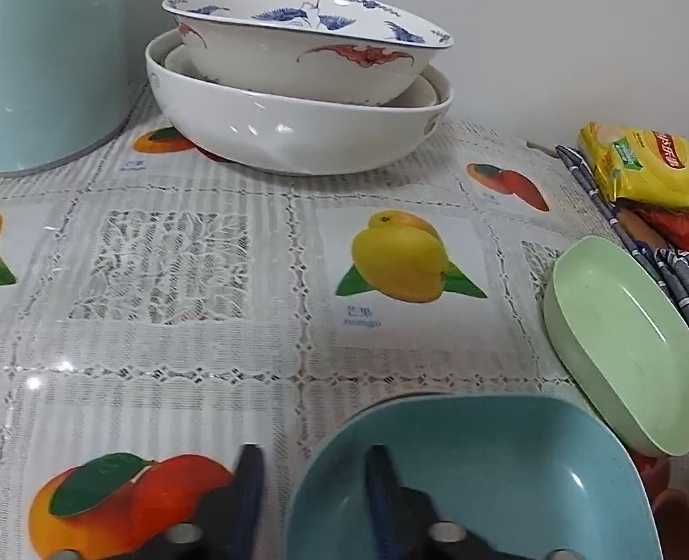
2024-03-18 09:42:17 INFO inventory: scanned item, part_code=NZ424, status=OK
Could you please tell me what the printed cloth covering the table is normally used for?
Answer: Protecting and decorating a table
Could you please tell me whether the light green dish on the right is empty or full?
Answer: The light green dish is empty.
Could you estimate how far the point at 293,448 is from the camera? No need to be exact.
Answer: 136 mm.
How far from the white bowl near 294,123 is the patterned bowl near 307,44? No need to be exact.
Answer: 40 mm.
How much distance separates the camera from the point at 452,548? No need to be exact.
Answer: 65 mm.
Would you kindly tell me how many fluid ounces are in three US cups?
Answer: There are 24 US fluid ounces in three US cups.
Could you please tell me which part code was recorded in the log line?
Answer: The recorded part code is NZ424.
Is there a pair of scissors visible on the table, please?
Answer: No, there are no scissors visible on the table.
